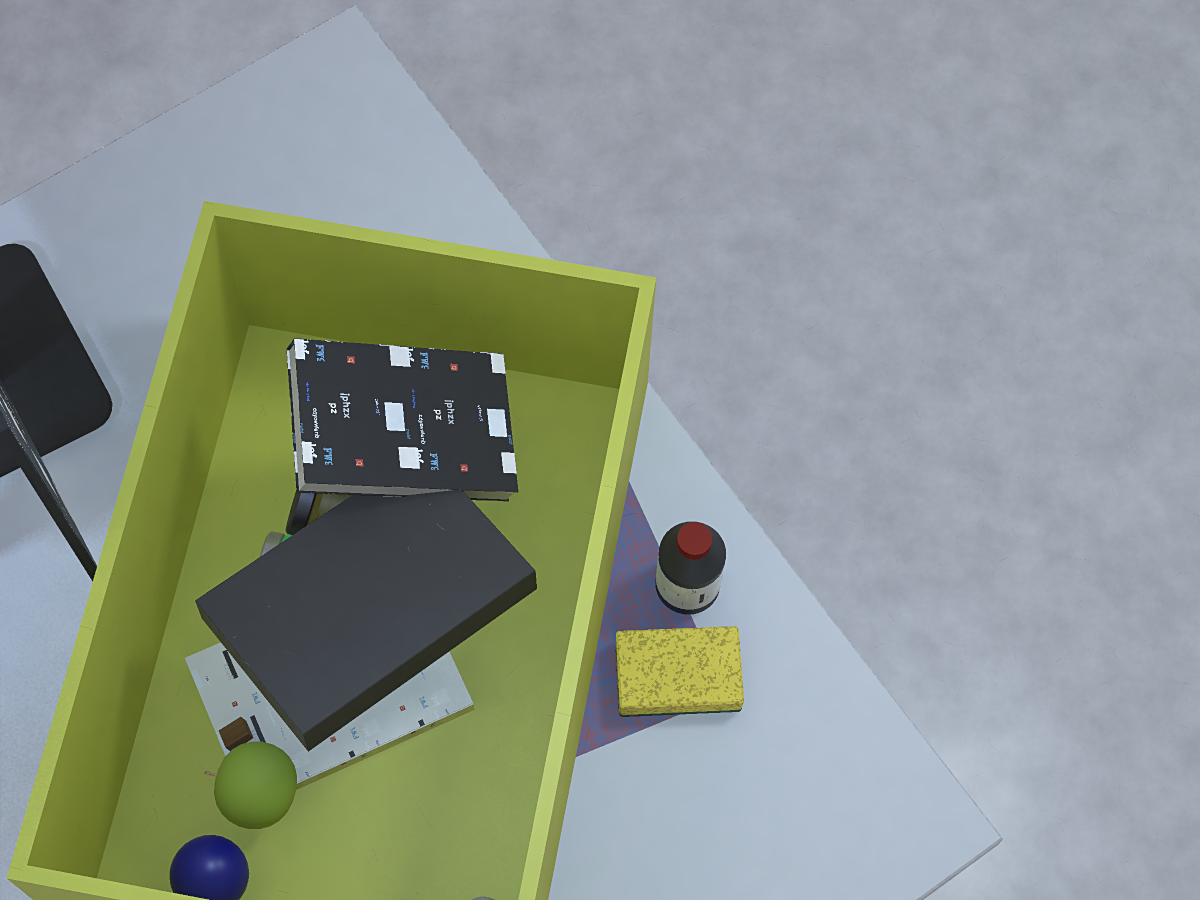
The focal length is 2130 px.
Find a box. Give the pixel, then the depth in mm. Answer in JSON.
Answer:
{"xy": [364, 603], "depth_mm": 1756}

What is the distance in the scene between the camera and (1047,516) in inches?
107.61

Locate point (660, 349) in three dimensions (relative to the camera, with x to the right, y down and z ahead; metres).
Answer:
(0.080, -0.133, 2.817)

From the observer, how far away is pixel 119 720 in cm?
183.0

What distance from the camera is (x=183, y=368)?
72.34 inches

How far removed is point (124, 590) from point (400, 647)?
241 mm

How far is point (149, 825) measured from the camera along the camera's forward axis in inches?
73.39

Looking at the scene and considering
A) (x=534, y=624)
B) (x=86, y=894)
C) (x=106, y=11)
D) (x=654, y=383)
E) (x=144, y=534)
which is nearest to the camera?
(x=86, y=894)

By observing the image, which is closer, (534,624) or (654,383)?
(534,624)

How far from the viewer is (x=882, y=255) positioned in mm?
2875

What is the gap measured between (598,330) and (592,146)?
1059 millimetres

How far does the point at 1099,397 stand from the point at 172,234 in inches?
50.97

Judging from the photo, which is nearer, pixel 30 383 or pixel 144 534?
pixel 144 534

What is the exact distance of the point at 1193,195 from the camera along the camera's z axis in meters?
2.917

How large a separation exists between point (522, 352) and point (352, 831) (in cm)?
46.7

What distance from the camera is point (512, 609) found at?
1.944 m

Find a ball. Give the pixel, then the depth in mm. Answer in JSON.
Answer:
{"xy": [210, 869], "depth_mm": 1784}

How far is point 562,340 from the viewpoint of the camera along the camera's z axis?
1955 millimetres

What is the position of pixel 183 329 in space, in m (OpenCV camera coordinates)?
(-0.355, -0.103, 1.815)
